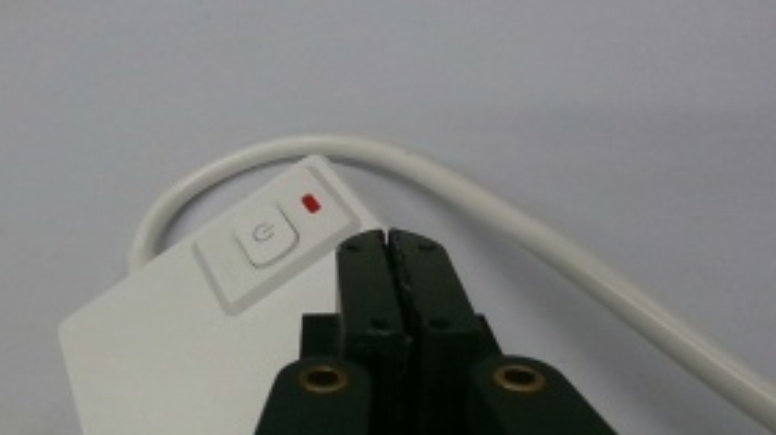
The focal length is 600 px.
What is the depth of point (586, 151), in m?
0.167
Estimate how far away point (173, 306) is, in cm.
14.9
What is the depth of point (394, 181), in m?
0.182
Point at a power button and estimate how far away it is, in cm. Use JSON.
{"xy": [267, 236], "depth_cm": 15.0}
